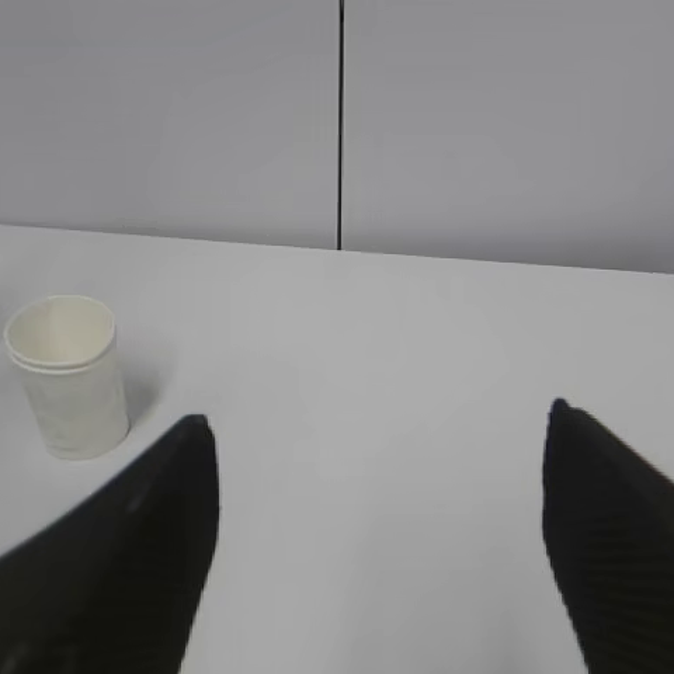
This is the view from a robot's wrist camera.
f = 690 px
| the cup depth estimate | 41.3 cm. |
| lateral correction for the cup | Left: 18.1 cm. |
